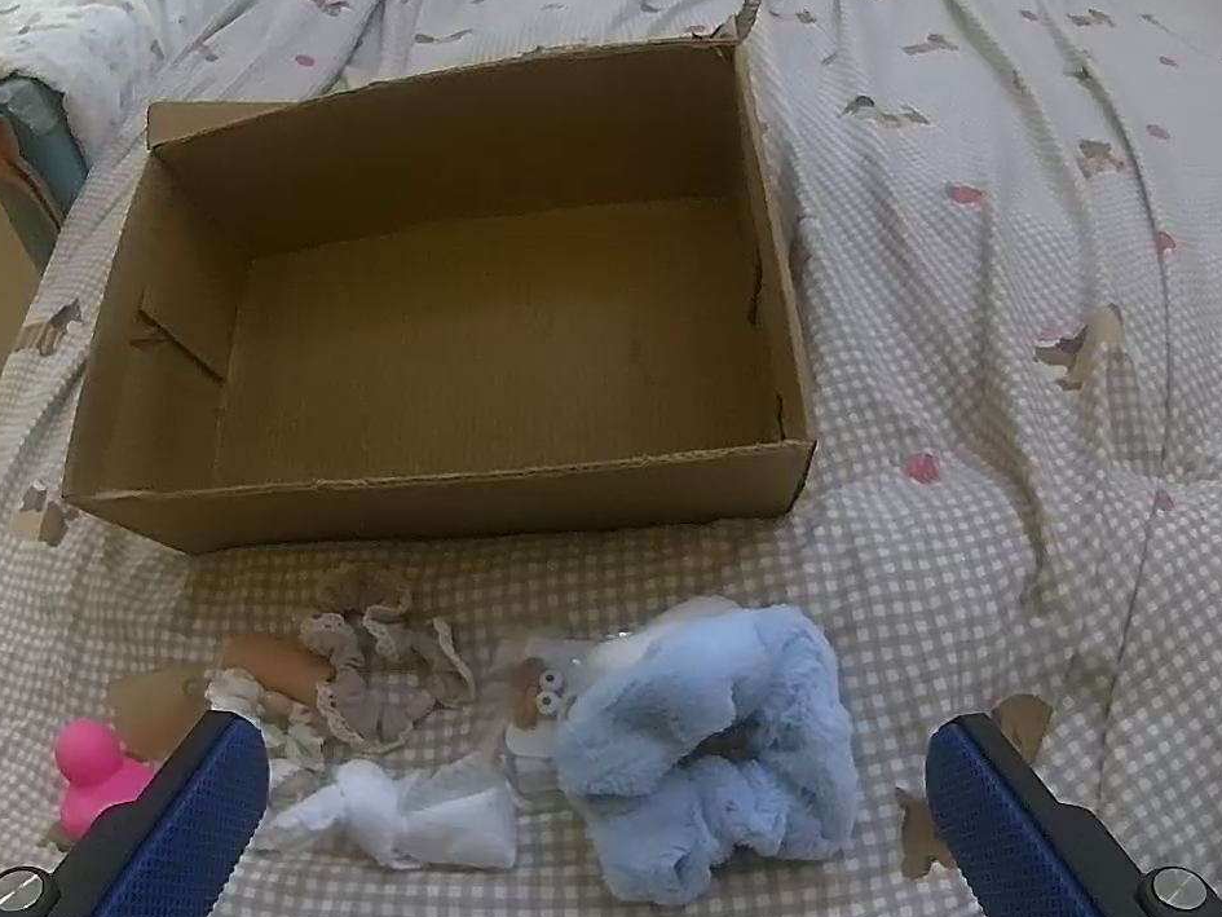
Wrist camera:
Compared with the pink soft toy, is the blue plush further right or left in the photo?
right
The cardboard box at (x=503, y=296): which way does the blue plush have to move to get there, right or left?
left
Taking the cardboard box at (x=503, y=296) as the reference, is the blue plush closer or farther from the camera's point of view?
closer
With respect to the camera, is the cardboard box at (x=503, y=296) moved farther or closer when it's brought to the pink soft toy?
closer
